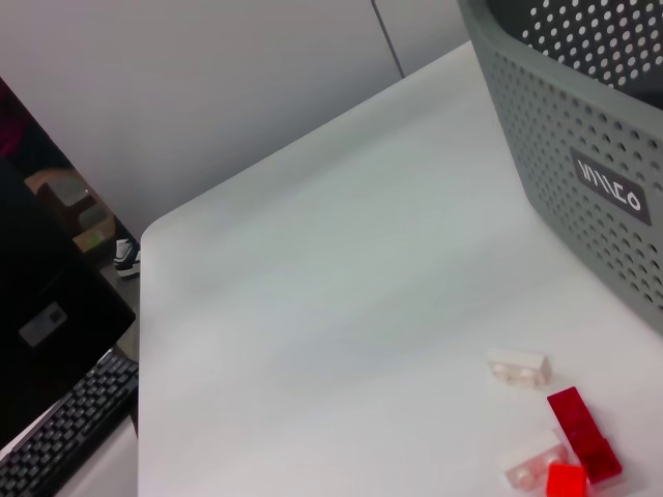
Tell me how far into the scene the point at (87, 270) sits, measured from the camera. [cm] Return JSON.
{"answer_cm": 72}

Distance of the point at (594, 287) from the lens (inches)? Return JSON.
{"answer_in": 15}

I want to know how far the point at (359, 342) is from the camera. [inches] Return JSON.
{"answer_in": 17}

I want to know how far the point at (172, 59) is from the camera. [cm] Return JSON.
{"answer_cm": 68}

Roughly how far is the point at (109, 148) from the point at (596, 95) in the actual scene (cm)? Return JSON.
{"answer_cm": 60}

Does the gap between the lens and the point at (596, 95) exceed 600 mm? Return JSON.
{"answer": false}

